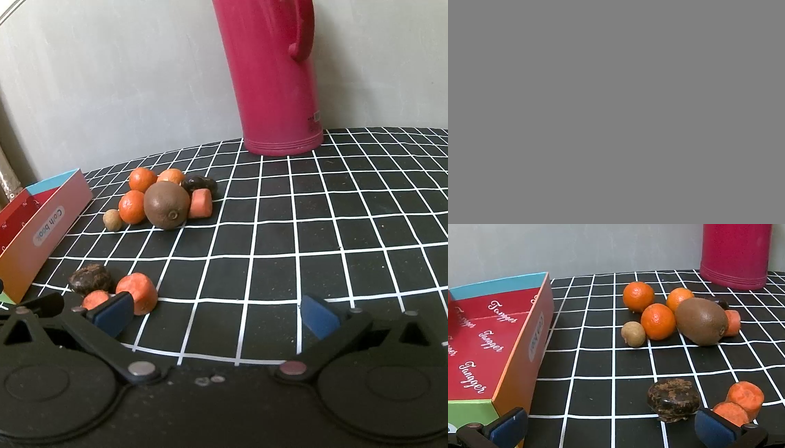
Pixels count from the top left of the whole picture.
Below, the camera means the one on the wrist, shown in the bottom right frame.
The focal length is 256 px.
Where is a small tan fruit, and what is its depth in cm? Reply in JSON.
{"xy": [633, 334], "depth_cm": 26.9}
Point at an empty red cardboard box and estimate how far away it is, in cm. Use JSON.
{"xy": [451, 348], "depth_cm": 29.6}
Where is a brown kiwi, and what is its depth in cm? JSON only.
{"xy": [701, 321], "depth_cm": 25.4}
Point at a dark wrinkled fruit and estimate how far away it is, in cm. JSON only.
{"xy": [673, 400], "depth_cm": 17.7}
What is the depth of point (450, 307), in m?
0.332
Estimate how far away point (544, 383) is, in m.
0.240
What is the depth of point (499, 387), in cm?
15.1
